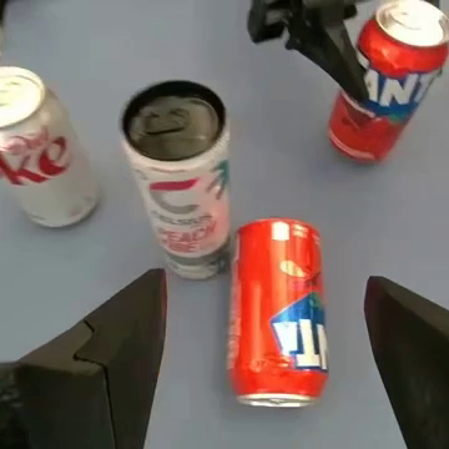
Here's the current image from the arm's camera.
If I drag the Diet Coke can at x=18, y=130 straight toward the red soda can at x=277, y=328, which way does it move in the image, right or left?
Right

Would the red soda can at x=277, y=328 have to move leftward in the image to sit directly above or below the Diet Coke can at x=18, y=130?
Yes

